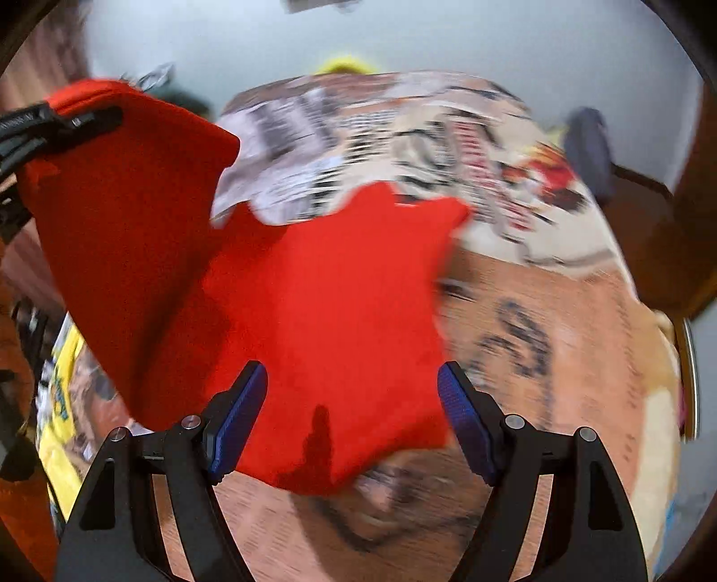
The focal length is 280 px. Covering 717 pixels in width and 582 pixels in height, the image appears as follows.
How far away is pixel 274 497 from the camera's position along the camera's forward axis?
5.56 inches

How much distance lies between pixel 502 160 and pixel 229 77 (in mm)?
1537

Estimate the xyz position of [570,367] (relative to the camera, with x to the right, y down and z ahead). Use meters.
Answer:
(0.190, 0.061, 0.175)

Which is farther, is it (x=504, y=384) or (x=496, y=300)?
(x=496, y=300)

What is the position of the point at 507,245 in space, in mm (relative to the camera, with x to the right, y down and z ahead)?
(167, -54, 253)

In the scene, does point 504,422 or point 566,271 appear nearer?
point 504,422

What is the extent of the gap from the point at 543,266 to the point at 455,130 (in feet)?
0.893

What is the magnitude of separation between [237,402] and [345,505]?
116 millimetres

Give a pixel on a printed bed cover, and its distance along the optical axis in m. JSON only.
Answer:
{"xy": [538, 314], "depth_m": 0.211}

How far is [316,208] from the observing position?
0.322 meters

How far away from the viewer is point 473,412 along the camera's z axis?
0.076 metres

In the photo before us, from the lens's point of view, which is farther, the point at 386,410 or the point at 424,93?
the point at 424,93

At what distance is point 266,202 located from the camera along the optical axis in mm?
397

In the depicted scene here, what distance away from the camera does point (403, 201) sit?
0.277 m

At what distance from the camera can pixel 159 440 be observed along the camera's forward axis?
2.43 inches

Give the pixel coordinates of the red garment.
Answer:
[332, 314]

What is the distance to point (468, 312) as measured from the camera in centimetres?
22.5

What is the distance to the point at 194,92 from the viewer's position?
1.133 meters

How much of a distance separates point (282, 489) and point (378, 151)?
45.2cm
